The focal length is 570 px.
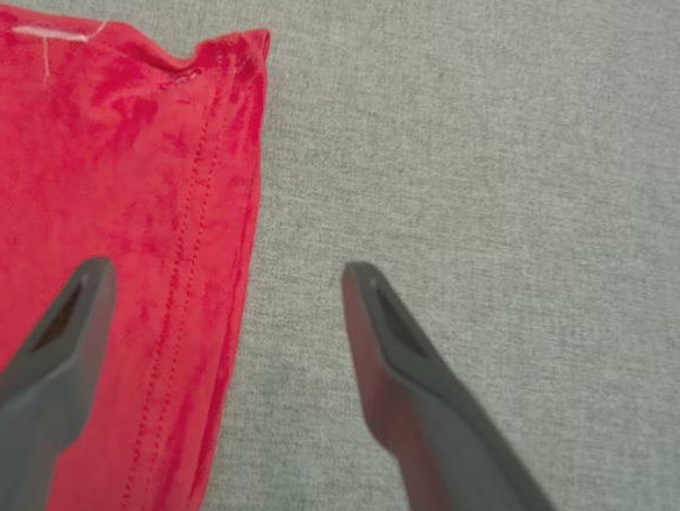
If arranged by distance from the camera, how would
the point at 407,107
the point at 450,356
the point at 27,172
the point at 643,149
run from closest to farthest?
the point at 27,172
the point at 450,356
the point at 407,107
the point at 643,149

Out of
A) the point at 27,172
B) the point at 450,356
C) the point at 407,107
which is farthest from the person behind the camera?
the point at 407,107

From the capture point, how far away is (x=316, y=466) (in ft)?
0.532

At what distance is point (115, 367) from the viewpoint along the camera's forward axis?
0.148 meters

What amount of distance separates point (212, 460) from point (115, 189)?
0.080 metres

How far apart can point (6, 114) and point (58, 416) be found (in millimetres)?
120

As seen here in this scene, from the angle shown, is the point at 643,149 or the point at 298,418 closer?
the point at 298,418

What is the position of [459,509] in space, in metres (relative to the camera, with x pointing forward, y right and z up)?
(0.071, 0.013, -0.029)

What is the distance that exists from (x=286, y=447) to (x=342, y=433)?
0.054ft

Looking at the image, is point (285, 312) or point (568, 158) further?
point (568, 158)

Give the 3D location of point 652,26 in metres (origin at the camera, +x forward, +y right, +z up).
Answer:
(0.256, 0.125, 0.093)

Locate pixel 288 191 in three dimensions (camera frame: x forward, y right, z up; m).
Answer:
(0.179, -0.016, 0.020)

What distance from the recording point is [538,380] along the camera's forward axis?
0.622ft

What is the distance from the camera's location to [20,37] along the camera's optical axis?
156 millimetres

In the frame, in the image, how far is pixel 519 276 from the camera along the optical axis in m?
0.197

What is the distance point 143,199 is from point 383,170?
3.09 inches

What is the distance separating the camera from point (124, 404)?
0.479ft

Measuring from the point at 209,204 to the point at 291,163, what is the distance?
32mm

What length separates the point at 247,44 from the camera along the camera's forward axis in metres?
0.176

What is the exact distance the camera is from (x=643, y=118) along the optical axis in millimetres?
236

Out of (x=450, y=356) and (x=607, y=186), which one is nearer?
(x=450, y=356)

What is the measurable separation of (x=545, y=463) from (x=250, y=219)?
11.1 centimetres

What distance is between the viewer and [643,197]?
224 millimetres
